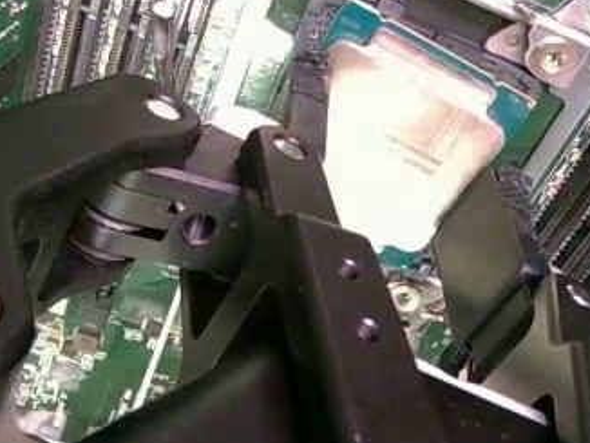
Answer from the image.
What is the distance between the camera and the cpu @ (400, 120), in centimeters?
14.7 centimeters
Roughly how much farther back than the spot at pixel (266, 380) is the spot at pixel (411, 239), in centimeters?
8.6 centimeters
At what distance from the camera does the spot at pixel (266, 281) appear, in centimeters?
9.2 centimeters
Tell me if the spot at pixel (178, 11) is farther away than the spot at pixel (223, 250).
yes
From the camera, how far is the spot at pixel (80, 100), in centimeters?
10.0 centimeters
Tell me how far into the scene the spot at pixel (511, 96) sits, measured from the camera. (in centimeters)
14.4 centimeters
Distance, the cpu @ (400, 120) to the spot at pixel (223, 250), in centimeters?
5.4 centimeters
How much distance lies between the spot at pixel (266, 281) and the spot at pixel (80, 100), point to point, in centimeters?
3.6 centimeters
